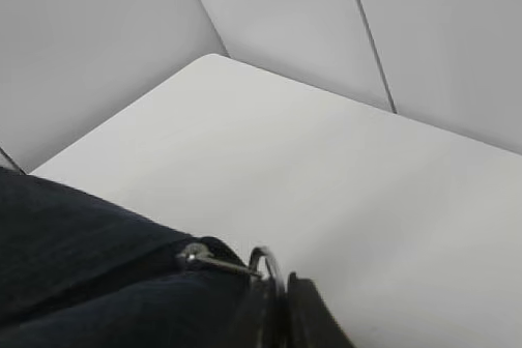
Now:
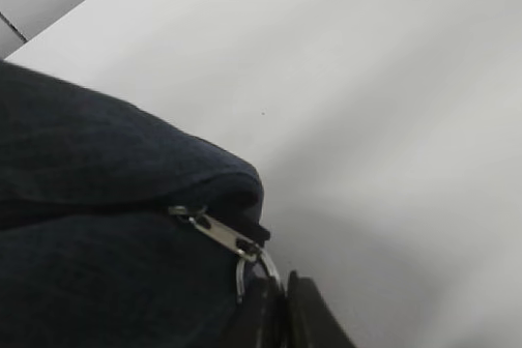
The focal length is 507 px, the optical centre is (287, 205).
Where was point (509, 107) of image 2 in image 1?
[463, 250]
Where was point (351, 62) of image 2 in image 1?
[328, 207]
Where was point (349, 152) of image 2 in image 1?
[328, 291]
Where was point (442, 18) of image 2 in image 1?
[404, 169]
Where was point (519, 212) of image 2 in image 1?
out of view
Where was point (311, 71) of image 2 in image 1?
[293, 215]
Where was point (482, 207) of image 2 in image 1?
[445, 344]
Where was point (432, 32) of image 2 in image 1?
[396, 182]
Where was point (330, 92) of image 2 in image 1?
[311, 235]
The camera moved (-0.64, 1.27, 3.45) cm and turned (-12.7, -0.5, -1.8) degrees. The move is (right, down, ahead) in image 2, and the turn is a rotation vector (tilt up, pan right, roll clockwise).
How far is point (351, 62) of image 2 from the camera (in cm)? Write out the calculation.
Match in image 1: (328, 207)
Lens distortion: small
With the camera's turn undone = (328, 207) rotated by (12.7, 0.5, 1.8) degrees = (335, 94)
Shift in y = 94 - 62 = 32 px
Pixels from centre = 94 - 205 = -111 px
Depth = (focal length * move down - pixels from centre * move ahead) / shift = (507 * 1.27 - (-111) * 3.45) / 32 = (643.89 - (-382.95)) / 32 = 1026.84 / 32 = 32.1 cm
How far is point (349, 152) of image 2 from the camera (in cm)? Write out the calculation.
Match in image 1: (328, 291)
Lens distortion: small
With the camera's turn undone = (328, 291) rotated by (12.7, 0.5, 1.8) degrees = (331, 179)
Shift in y = 179 - 152 = 27 px
Pixels from centre = 179 - 205 = -26 px
Depth = (focal length * move down - pixels from centre * move ahead) / shift = (507 * 1.27 - (-26) * 3.45) / 27 = (643.89 - (-89.7)) / 27 = 733.59 / 27 = 27.2 cm
